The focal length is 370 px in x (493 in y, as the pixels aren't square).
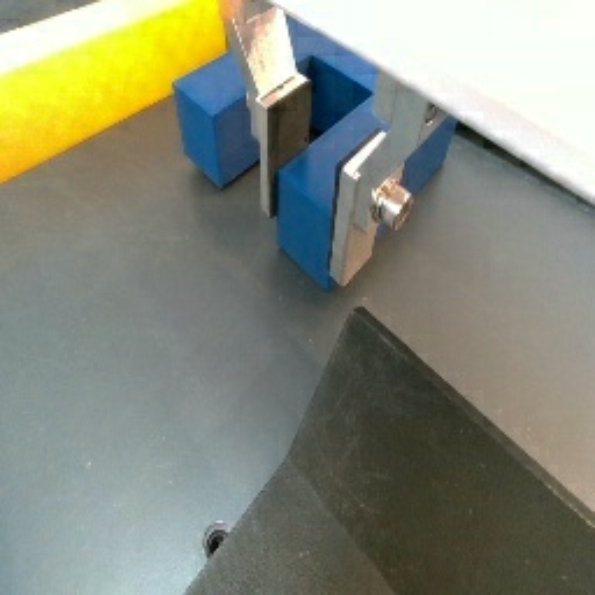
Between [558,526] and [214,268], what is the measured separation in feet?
0.422

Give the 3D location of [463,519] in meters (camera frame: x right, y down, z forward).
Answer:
(0.040, 0.038, 0.083)

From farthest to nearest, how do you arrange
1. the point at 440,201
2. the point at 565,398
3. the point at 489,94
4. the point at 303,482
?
the point at 440,201, the point at 565,398, the point at 303,482, the point at 489,94

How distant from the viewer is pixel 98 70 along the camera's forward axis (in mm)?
198

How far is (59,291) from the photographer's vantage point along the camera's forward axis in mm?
150

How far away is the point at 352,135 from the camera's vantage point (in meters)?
0.162

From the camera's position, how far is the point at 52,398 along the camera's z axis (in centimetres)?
12.6

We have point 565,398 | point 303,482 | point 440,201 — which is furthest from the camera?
point 440,201

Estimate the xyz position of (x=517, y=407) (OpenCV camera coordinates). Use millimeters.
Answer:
(78, 28, 125)

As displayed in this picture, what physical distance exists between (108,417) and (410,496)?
9.7 centimetres

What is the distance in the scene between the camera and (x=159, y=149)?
202 millimetres

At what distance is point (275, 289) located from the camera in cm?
15.1

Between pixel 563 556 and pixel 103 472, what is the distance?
0.396 ft

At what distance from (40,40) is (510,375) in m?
0.246

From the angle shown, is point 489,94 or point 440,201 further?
point 440,201

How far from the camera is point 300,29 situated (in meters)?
0.215

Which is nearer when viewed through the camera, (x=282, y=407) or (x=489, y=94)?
(x=489, y=94)

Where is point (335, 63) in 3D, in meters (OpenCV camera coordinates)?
(0.024, -0.095, 0.195)

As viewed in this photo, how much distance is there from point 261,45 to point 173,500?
118 mm

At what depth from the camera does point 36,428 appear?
12.0 centimetres

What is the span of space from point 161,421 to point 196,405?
0.012 meters

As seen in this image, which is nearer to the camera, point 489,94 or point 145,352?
point 489,94

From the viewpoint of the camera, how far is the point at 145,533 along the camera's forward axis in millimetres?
104
